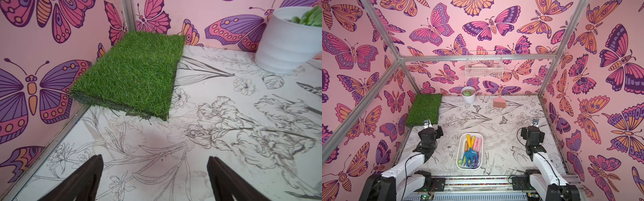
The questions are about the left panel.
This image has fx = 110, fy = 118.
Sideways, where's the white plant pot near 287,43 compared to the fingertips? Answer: 29.3 cm to the right
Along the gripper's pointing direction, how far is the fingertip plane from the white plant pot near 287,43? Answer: approx. 21.2 cm
